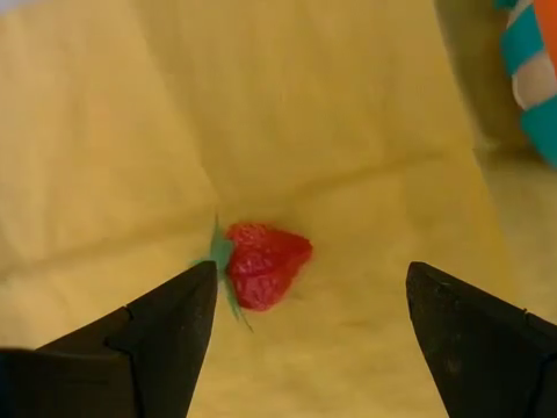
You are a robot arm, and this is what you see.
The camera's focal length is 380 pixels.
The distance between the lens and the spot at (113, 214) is 6.4 in.
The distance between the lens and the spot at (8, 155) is 6.5 in.
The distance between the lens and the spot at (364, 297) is 6.0 in.
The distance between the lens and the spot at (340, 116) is 6.1 in.
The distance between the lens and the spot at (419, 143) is 5.7 in.
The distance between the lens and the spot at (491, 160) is 5.6 in.
